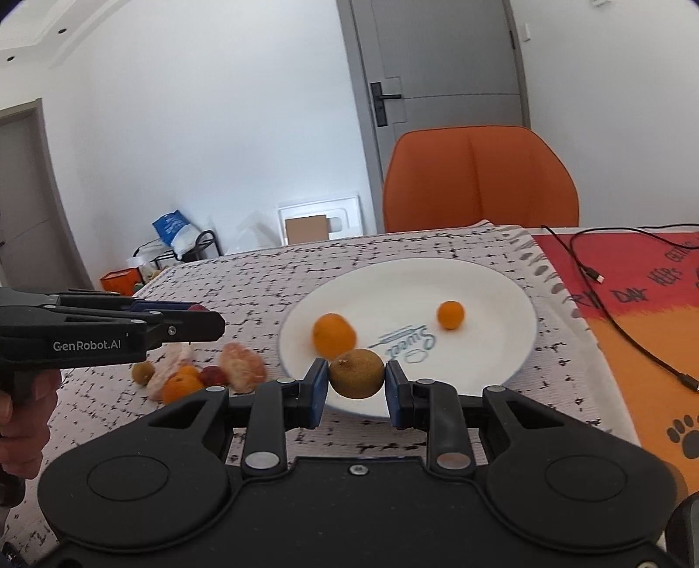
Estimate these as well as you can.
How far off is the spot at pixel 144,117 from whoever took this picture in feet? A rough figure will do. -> It's 5 feet away.
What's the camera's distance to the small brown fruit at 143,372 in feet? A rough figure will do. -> Depth: 1 foot.
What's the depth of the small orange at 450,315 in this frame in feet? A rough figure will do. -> Around 1 foot.
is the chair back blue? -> no, it's orange
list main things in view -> gripper, fruit, white plate, patterned tablecloth, orange chair, doors, black cable, red and orange mat
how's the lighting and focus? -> The room is evenly lit and the scene is mostly sharp.
